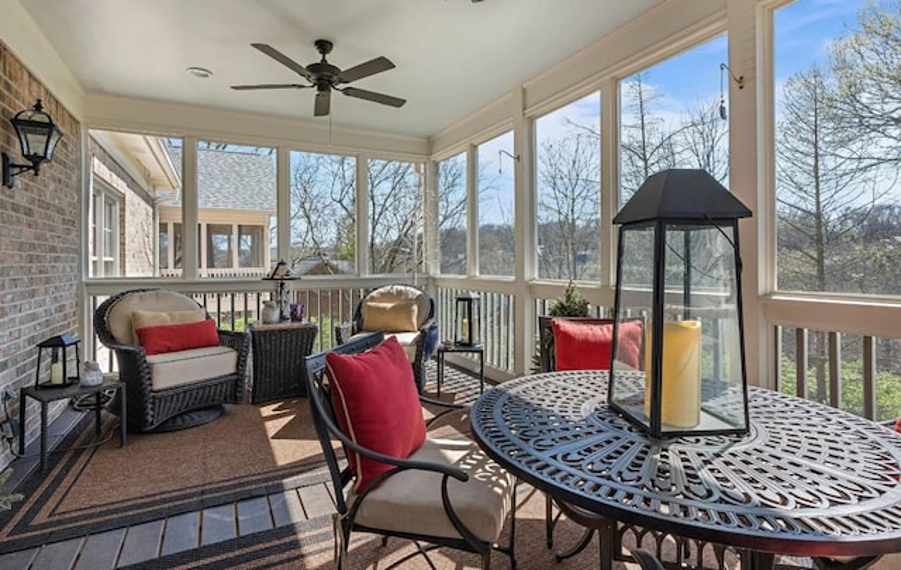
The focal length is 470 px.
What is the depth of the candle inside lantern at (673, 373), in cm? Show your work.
Opposite edges: (673, 320), (671, 427)
Physical span ≈ 28.7 cm
Span in pixels = √((673 - 671)² + (427 - 320)²) = 107 px
Distance = focal length · physical span / span in pixels = 470 · 28.7 / 107 = 126.1 cm
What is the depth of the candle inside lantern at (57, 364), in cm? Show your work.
Opposite edges: (56, 348), (56, 384)
Physical span ≈ 23.8 cm
Span in pixels = 384 - 348 = 36 px
Distance = focal length · physical span / span in pixels = 470 · 23.8 / 36 = 310.7 cm
